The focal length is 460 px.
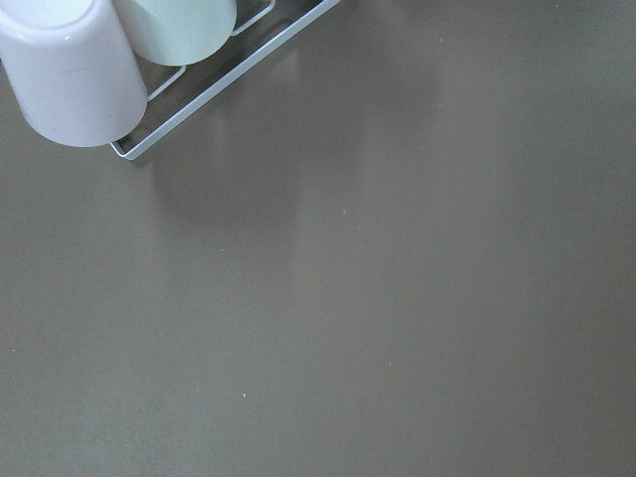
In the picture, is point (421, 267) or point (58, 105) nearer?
point (58, 105)

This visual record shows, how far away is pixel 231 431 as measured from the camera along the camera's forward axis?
0.36 metres

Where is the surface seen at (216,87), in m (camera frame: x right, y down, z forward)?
(-0.079, -0.119, 0.358)

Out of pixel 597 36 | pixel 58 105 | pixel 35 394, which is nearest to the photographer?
pixel 58 105

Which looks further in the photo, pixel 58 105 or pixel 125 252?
pixel 125 252

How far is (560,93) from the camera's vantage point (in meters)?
0.35

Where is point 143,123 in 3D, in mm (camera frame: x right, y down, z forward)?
(-138, -93, 364)

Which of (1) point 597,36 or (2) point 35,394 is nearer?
(1) point 597,36

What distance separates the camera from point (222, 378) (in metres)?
0.36

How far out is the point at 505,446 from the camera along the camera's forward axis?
34.5cm

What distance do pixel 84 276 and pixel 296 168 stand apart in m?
0.19

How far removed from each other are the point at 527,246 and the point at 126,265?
30.9cm

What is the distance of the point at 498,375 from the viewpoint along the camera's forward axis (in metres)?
0.35

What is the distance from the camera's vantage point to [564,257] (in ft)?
1.13

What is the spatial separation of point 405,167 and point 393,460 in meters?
0.22

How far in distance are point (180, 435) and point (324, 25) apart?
1.112ft

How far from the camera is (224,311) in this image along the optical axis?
361 millimetres

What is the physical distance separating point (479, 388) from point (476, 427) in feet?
0.10

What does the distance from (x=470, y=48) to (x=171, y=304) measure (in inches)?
11.95

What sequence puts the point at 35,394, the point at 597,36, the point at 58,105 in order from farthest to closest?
the point at 35,394, the point at 597,36, the point at 58,105

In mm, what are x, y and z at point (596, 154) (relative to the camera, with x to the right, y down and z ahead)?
(207, -65, 344)

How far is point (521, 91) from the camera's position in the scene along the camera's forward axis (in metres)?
0.35

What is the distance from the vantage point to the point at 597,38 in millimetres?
345
